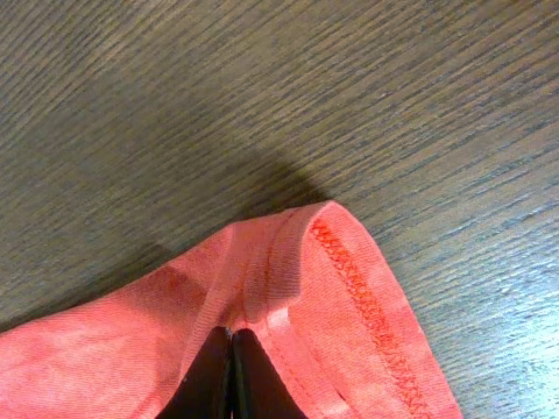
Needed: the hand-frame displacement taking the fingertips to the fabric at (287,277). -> That's 0.6 inches right, 0.3 inches up and 0.7 inches forward.
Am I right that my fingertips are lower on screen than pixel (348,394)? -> No.
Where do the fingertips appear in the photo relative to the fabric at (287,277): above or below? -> In the photo, the fingertips are below the fabric at (287,277).
